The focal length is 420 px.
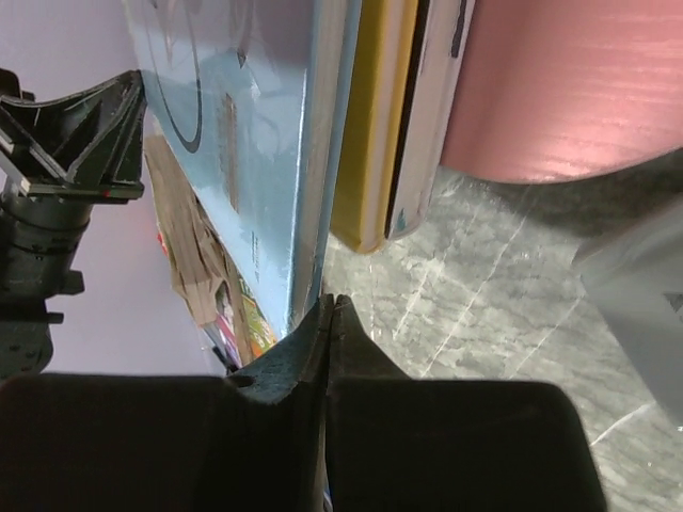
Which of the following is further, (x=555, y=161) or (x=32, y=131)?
(x=32, y=131)

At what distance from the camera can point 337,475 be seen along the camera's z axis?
1.16 inches

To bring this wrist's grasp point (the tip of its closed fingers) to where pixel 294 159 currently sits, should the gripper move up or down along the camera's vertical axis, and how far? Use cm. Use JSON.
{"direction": "up", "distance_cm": 4.4}

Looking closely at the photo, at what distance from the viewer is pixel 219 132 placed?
0.167 m

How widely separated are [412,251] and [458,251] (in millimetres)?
33

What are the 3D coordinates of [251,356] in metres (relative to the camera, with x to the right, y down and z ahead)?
(-0.110, 0.114, 0.466)

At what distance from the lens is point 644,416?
14.8cm

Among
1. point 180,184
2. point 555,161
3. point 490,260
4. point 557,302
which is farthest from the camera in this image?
point 180,184

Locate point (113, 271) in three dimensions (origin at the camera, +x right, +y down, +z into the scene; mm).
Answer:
(-394, 29, 694)

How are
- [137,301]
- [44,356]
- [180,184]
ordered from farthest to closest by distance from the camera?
[137,301] → [180,184] → [44,356]

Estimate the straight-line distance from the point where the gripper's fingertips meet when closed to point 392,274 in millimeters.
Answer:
102

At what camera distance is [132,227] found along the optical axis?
2.260ft

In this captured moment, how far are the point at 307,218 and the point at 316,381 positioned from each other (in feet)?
0.196

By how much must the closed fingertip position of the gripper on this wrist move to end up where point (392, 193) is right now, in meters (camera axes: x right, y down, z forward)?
(0.020, -0.039, -0.005)

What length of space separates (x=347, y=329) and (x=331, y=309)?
0.018m

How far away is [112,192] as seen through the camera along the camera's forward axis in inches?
11.87

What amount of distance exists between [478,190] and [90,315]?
0.724 m

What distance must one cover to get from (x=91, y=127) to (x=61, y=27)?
39.0 cm

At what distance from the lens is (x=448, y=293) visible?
21.2cm

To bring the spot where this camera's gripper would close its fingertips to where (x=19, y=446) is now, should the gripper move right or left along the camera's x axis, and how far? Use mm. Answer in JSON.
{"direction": "left", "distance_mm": 19}

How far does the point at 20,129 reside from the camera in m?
0.287

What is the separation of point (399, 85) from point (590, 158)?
2.15 inches

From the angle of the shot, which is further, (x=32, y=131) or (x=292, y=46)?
(x=32, y=131)

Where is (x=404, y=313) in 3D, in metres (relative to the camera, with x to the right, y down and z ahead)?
(0.033, 0.035, 0.248)

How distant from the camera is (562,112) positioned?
111mm

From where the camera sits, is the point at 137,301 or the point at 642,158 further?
the point at 137,301

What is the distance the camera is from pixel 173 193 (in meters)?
0.452
